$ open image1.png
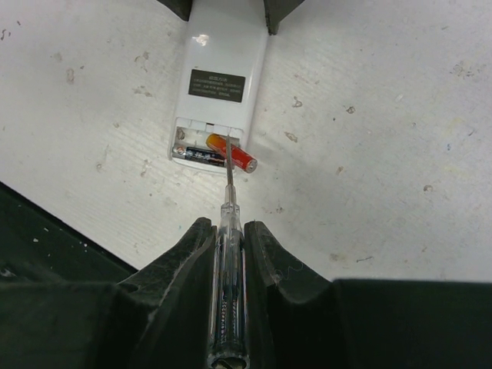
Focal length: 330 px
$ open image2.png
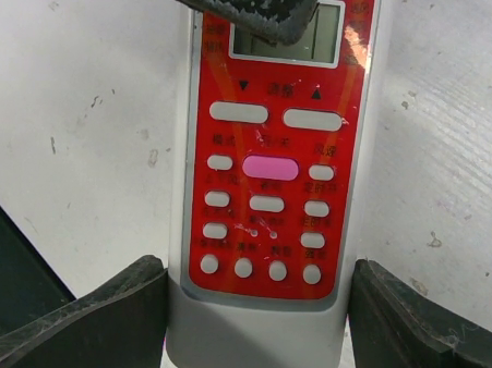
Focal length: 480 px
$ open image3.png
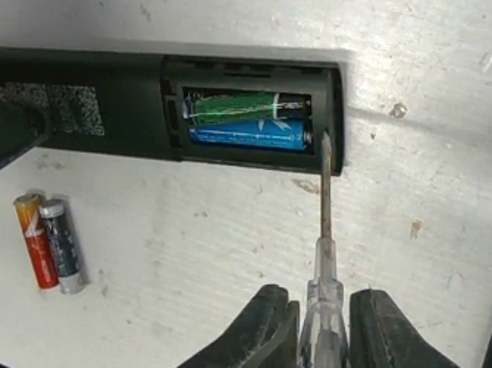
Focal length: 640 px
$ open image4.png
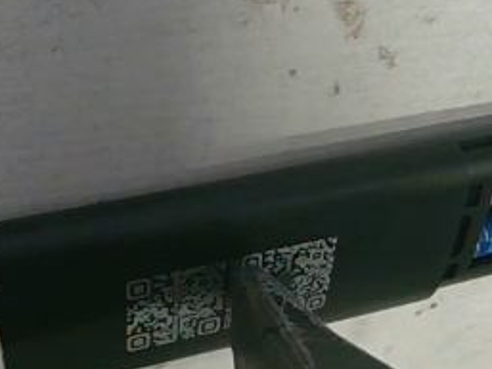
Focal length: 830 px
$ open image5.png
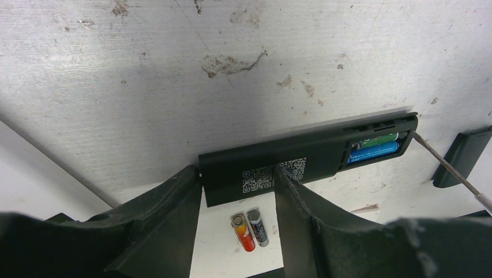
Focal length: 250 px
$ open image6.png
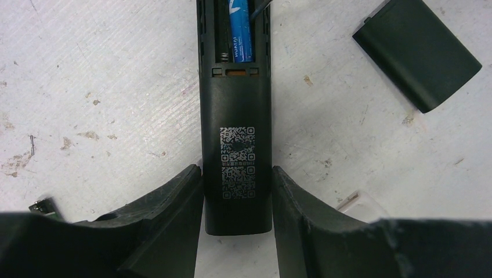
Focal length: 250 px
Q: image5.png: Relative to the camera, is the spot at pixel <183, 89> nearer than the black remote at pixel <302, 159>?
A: Yes.
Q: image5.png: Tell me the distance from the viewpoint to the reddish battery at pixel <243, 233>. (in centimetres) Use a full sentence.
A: The depth of the reddish battery at pixel <243, 233> is 19.1 centimetres.
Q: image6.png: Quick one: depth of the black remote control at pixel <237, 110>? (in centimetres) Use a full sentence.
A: The scene depth at the black remote control at pixel <237, 110> is 13.5 centimetres.
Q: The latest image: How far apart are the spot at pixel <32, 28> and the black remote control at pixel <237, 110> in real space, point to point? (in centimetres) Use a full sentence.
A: The black remote control at pixel <237, 110> lies at a distance from the spot at pixel <32, 28> of about 12.9 centimetres.
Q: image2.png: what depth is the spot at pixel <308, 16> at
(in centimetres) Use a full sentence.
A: The spot at pixel <308, 16> lies at roughly 9.5 centimetres from the camera.
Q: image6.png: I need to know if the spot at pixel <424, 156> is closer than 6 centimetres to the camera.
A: No.
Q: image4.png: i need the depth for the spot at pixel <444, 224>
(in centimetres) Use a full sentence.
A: Relative to the camera, the spot at pixel <444, 224> sits at a depth of 16.6 centimetres.
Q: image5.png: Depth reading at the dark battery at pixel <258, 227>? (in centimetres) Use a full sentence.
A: In camera coordinates, the dark battery at pixel <258, 227> has a depth of 19.3 centimetres.
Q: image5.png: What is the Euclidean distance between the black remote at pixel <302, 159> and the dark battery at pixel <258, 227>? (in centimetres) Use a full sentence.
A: The dark battery at pixel <258, 227> lies at a distance from the black remote at pixel <302, 159> of about 7.3 centimetres.
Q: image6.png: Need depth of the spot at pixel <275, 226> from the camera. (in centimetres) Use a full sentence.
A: The spot at pixel <275, 226> lies at roughly 11.5 centimetres from the camera.
